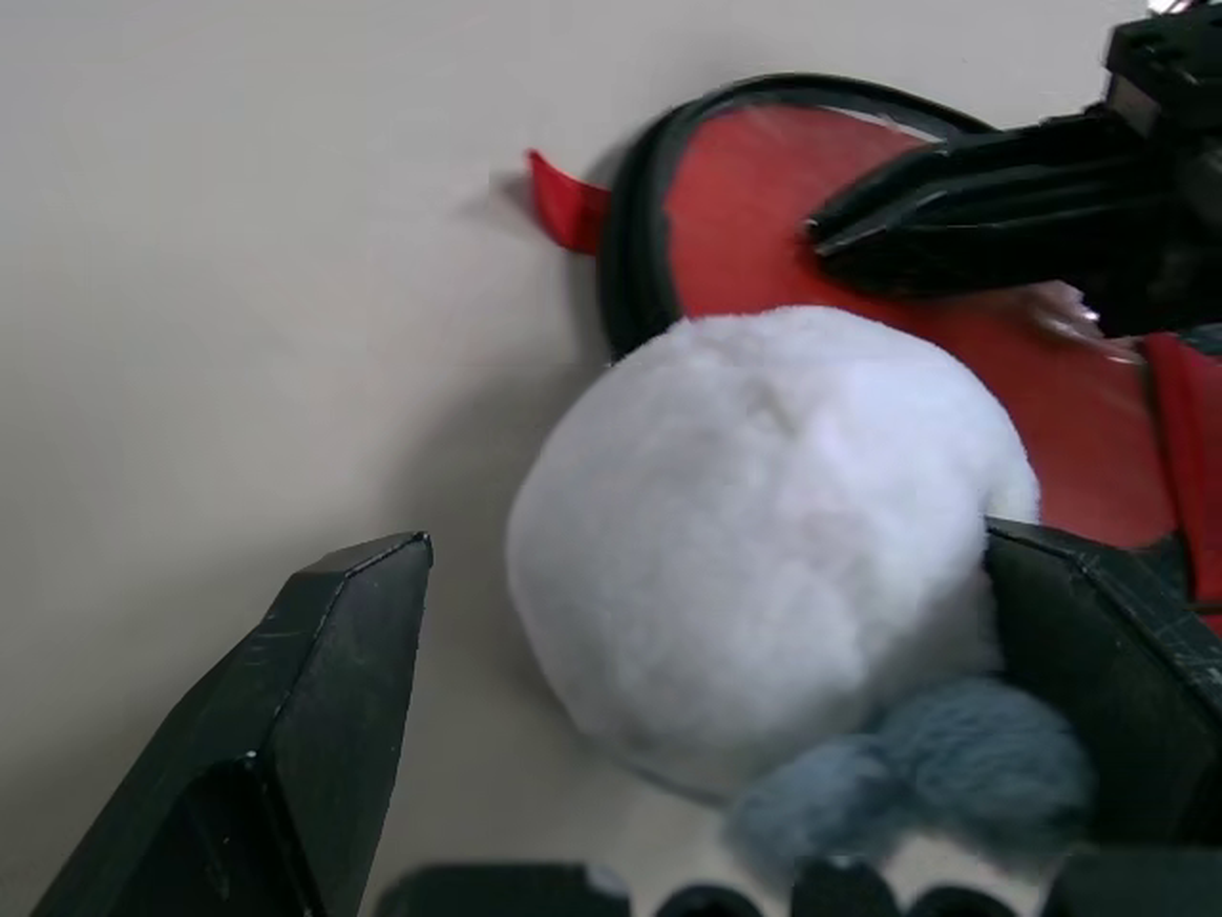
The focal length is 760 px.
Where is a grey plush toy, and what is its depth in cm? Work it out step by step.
Position in the image: (978, 763)
Opposite edges: (748, 790), (1091, 766)
Size in pixels = sqrt((1091 - 748)^2 + (790 - 766)^2) = 344 px
Physical size: about 3.3 cm
Depth = focal length * physical size / size in pixels = 760 * 3.3 / 344 = 7.3 cm
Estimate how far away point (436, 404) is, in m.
0.147
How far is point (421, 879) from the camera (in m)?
0.051
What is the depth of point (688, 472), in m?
0.087
